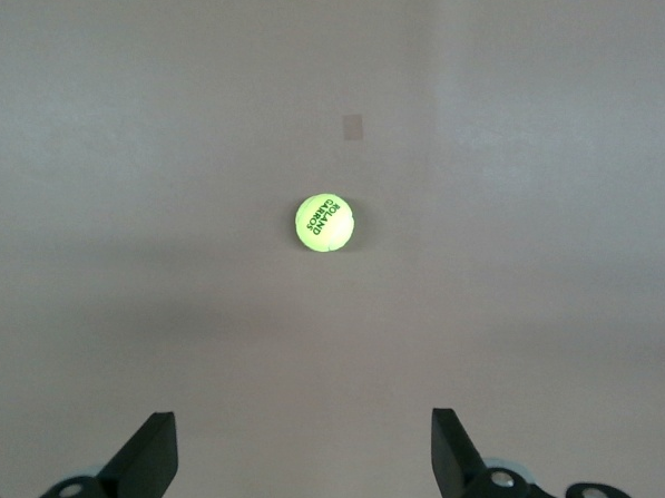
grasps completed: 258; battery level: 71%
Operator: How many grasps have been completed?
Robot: 258 grasps have been completed.
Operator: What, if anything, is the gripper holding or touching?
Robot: The gripper isn't holding or touching anything.
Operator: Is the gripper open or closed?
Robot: The gripper is open.
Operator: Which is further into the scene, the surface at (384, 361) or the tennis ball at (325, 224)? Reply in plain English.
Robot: The surface at (384, 361) is farther.
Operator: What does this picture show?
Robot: A bright yellow-green tennis ball marked "Roland Garros" sits on a plain greyish surface, with two black gripper fingers at the bottom edge of the view.
